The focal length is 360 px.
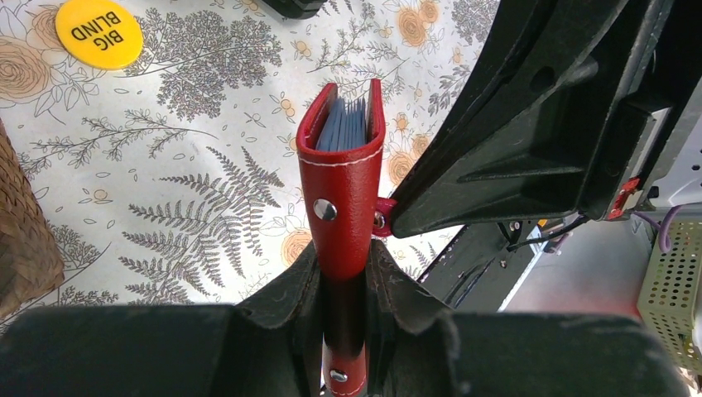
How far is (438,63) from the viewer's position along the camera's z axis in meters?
0.436

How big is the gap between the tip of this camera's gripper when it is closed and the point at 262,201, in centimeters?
17.7

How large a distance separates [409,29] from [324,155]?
0.387 metres

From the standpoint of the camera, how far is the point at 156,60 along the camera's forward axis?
26.9 cm

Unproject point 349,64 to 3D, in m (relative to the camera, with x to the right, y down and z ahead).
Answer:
(-0.003, -0.142, 0.365)

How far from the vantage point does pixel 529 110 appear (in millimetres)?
120

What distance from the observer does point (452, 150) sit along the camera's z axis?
0.137 m

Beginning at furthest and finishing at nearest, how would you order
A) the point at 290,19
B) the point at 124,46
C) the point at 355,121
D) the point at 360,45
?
the point at 360,45
the point at 290,19
the point at 124,46
the point at 355,121

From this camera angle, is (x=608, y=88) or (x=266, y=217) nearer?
(x=608, y=88)

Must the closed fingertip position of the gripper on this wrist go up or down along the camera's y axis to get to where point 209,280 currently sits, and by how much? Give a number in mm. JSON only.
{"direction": "down", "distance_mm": 44}

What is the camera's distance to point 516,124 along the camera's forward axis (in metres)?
0.132

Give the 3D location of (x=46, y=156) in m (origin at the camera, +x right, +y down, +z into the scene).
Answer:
(-0.201, -0.030, 0.231)

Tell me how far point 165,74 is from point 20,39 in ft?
0.273

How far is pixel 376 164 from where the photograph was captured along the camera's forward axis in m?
0.093

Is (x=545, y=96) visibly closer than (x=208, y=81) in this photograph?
Yes

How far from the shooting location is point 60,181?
234 mm

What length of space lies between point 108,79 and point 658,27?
1.004ft

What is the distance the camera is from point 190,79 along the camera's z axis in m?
0.282

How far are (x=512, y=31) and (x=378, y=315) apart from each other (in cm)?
11.4

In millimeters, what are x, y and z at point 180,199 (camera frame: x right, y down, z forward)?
(-133, -2, 273)

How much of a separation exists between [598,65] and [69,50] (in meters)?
0.303

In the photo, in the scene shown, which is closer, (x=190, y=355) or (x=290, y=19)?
(x=190, y=355)

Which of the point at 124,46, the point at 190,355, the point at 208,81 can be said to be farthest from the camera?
the point at 208,81

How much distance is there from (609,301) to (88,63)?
2.648 feet

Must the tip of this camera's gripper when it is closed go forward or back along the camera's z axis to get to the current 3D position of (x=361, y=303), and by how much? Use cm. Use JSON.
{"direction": "back", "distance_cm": 3.5}

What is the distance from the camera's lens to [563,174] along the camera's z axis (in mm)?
147

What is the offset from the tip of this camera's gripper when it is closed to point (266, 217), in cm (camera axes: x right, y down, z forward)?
(-7.3, -0.6, 15.9)
